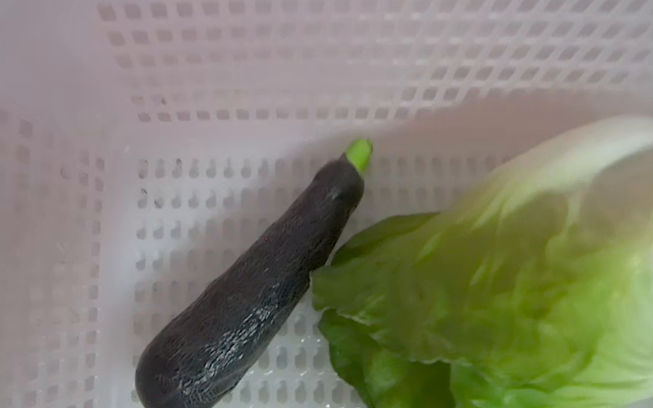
Question: How far is the spot at pixel x=577, y=179 from where the picture was taken? A rough figure will do.
Answer: The camera depth at the spot at pixel x=577, y=179 is 21 cm.

Question: How far is the spot at pixel x=1, y=281 from where the picture was taken? A rough figure will do.
Answer: The camera depth at the spot at pixel x=1, y=281 is 18 cm.

Question: How far is the spot at pixel x=502, y=407 from where the picture was taken? A rough figure will do.
Answer: The camera depth at the spot at pixel x=502, y=407 is 18 cm.

Question: How far is the spot at pixel x=153, y=168 from where the picture was taken? A rough figure will do.
Answer: The camera depth at the spot at pixel x=153, y=168 is 27 cm.

Question: How far is the spot at pixel x=38, y=138 from where the picture was taken? A rough figure will do.
Answer: The camera depth at the spot at pixel x=38, y=138 is 20 cm.

Question: How far is the spot at pixel x=421, y=291 from where the picture was taken? A rough figure will do.
Answer: The camera depth at the spot at pixel x=421, y=291 is 20 cm.

